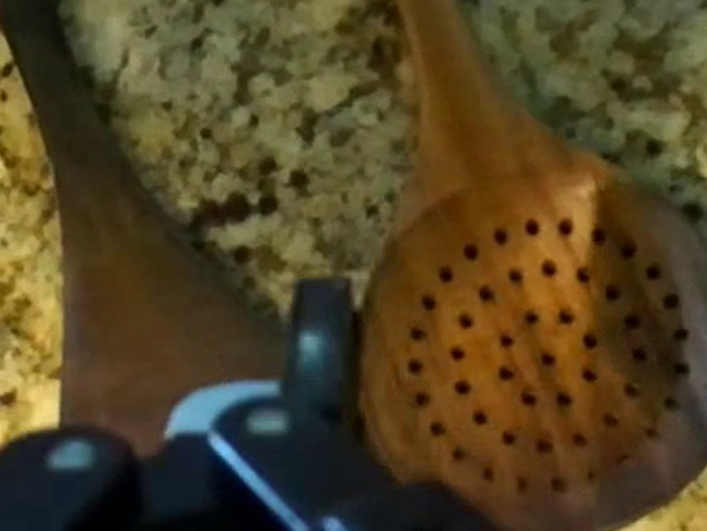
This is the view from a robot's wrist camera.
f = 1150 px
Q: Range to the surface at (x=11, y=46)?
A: About 29.8 cm.
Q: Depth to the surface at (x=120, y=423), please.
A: About 26.6 cm.
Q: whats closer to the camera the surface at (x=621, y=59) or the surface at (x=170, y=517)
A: The surface at (x=170, y=517).
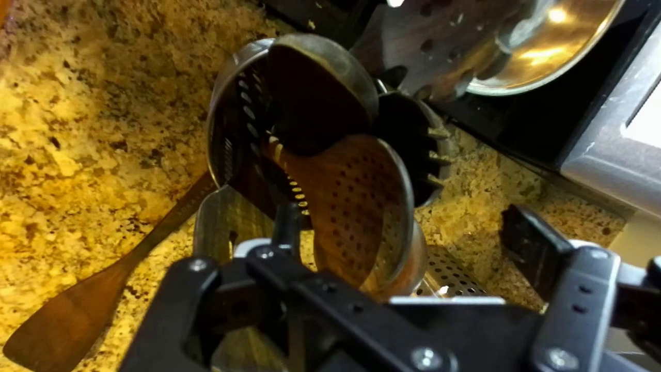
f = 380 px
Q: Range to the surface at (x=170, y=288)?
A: About 9.7 cm.
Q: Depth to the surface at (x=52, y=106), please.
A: About 34.7 cm.
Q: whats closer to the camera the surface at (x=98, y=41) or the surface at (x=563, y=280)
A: The surface at (x=563, y=280).
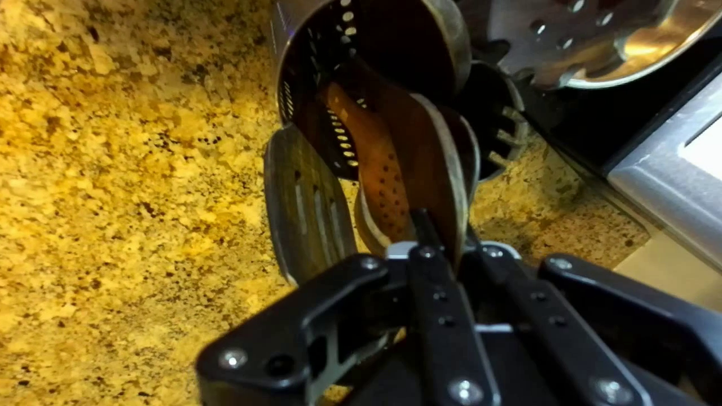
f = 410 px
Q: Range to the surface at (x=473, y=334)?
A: About 8.3 cm.
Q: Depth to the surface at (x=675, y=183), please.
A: About 35.9 cm.
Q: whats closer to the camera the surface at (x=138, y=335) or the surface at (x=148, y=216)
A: The surface at (x=148, y=216).
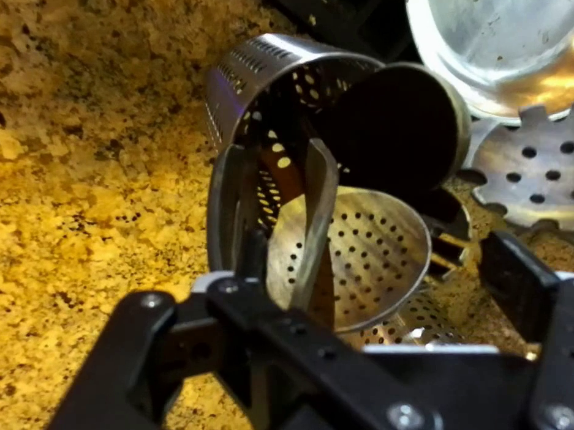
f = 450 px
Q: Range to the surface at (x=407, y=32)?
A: About 39.2 cm.
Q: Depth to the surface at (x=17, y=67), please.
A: About 35.6 cm.
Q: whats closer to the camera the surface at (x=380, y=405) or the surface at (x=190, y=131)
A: The surface at (x=380, y=405).
